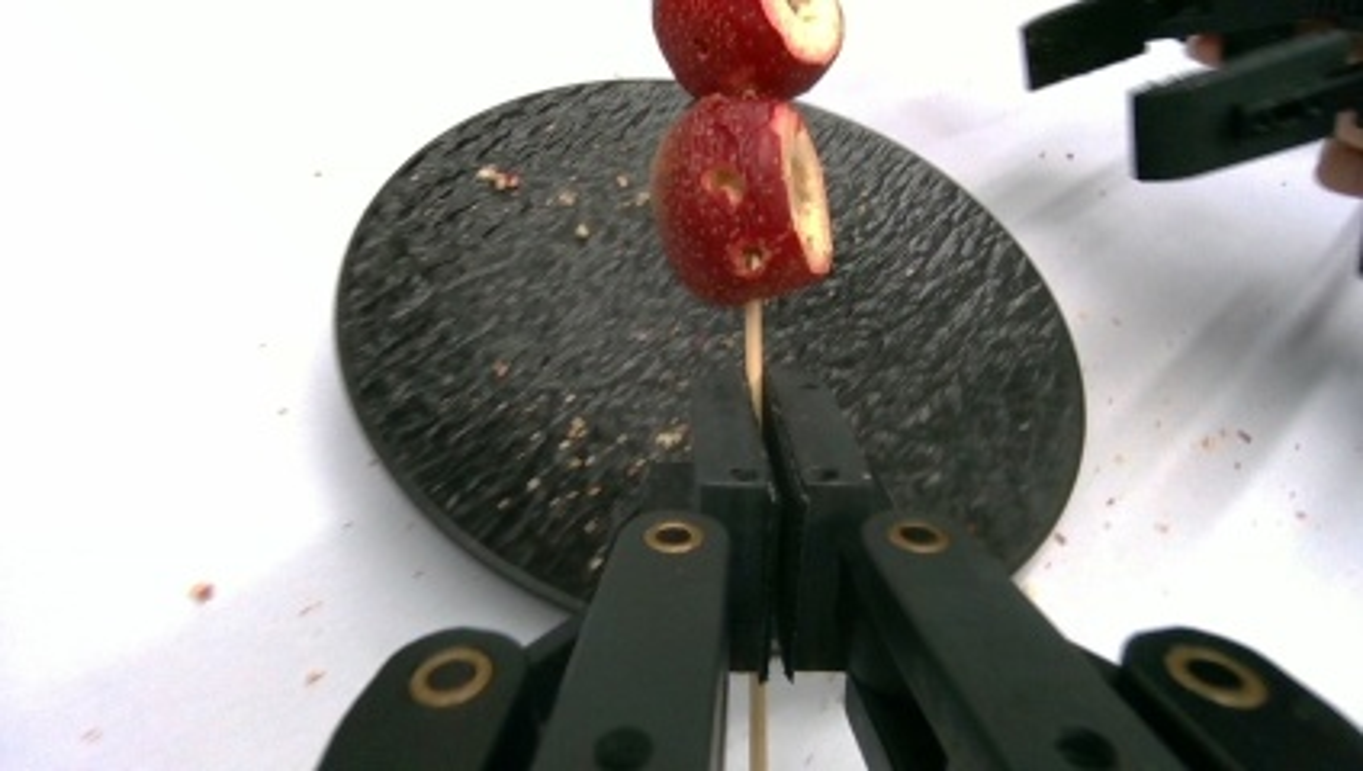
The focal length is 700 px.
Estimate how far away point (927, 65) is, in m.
0.352
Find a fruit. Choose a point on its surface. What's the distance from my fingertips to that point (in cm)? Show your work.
Where the fingertips would meet: pixel (745, 426), depth ≈ 11.2 cm
Fruit: pixel (744, 46), depth ≈ 9.3 cm
Ahead = object depth − fingertip depth = 9.3 − 11.2 = -1.9 cm
Right of the fingertips ≈ -0.2 cm
Down from the fingertips ≈ -5.2 cm
Total distance = √(ahead² + right² + down²) = √((-1.9)² + (-0.2)² + (-5.2)²) = 5.5 cm
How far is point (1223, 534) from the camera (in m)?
0.202
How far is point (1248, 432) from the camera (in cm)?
22.9
